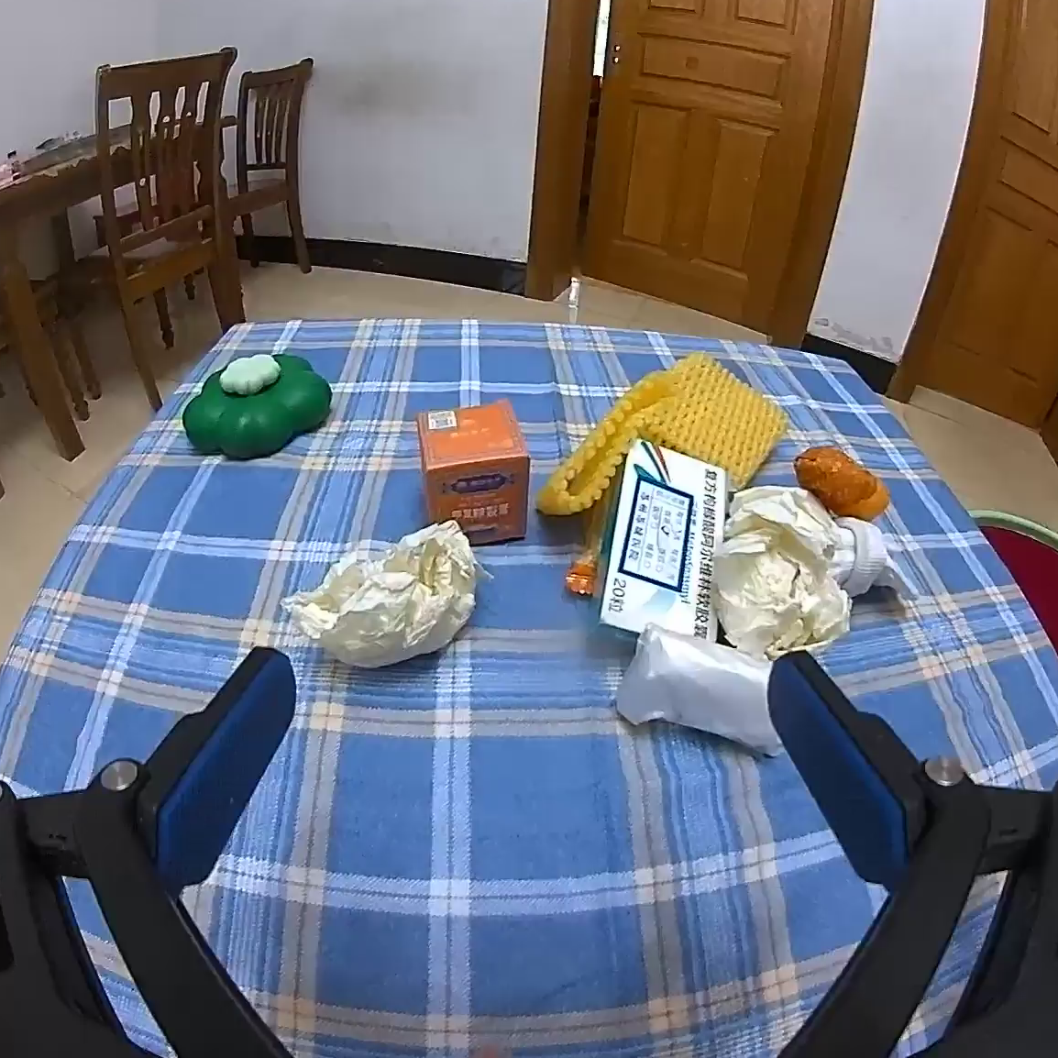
Question: Tell me how far into the scene the glossy green flower-shaped box seen at column 233, row 424 sits, measured from the camera. Round it. Reply in plain English.
Answer: Roughly 29cm.

Question: I'm curious how wide the orange box seen at column 473, row 449 is. Round it. Reply in plain English.
Answer: Somewhere near 5cm.

Question: Compute the depth of the orange box seen at column 473, row 449 in camera coordinates. Round it. Reply in plain English.
Answer: The depth is 24cm.

